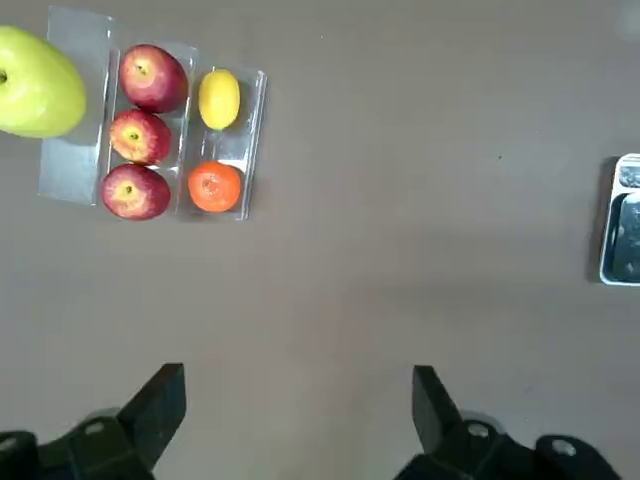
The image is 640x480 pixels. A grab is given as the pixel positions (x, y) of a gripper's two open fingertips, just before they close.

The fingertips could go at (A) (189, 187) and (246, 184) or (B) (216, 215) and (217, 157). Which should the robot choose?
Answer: B

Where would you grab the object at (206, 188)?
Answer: [[217, 216], [218, 156]]

